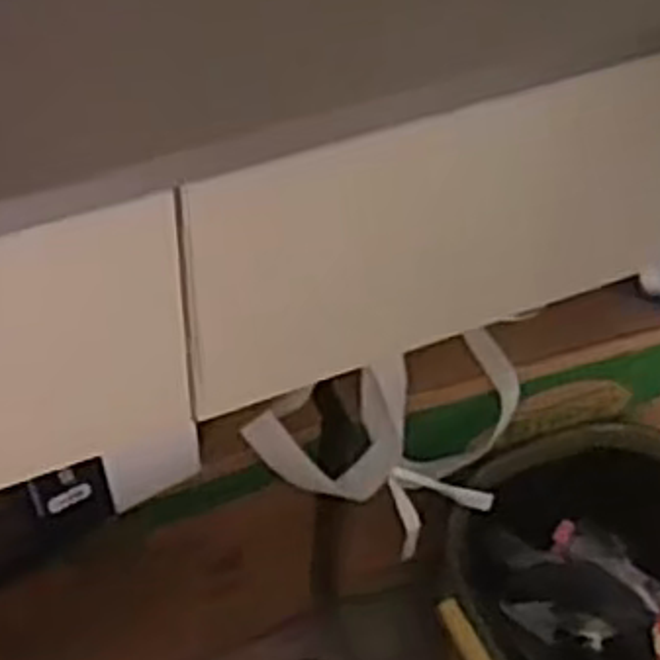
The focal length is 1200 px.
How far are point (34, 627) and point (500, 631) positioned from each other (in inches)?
13.56

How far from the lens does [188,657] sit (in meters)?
1.065

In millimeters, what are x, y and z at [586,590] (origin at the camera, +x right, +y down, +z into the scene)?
(236, 240, 1109)

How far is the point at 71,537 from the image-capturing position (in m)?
0.768

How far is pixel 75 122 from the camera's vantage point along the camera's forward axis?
0.549m

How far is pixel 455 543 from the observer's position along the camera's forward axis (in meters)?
0.897

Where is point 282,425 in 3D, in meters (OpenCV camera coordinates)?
(-0.032, 0.066, 0.828)

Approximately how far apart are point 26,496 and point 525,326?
0.375m

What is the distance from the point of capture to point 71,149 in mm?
552

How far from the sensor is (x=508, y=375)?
87.1 cm

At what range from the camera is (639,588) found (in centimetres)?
95.1

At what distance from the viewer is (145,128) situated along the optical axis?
55.4cm

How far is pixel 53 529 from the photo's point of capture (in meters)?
0.740

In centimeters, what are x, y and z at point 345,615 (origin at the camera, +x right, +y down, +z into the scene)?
(1.5, 26.6, 111.9)

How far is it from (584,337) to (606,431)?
0.425ft
